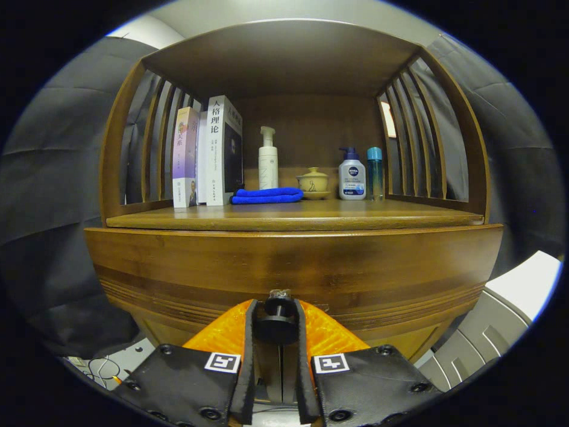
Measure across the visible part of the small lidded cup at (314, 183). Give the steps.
Physical span ≈ 7.0 cm
Edges: (298, 186), (328, 181)
Span in the image = √((328 - 298)² + (186 - 181)²) = 30 px
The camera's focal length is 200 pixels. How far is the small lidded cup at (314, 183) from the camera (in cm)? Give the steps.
Distance = focal length · physical span / span in the image = 200 · 7.0 / 30 = 46.7 cm
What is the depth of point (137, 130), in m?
0.686
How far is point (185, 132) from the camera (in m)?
0.318
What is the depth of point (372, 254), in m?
0.161
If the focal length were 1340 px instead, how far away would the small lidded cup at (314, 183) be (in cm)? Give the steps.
Distance = focal length · physical span / span in the image = 1340 · 7.0 / 30 = 312.7 cm
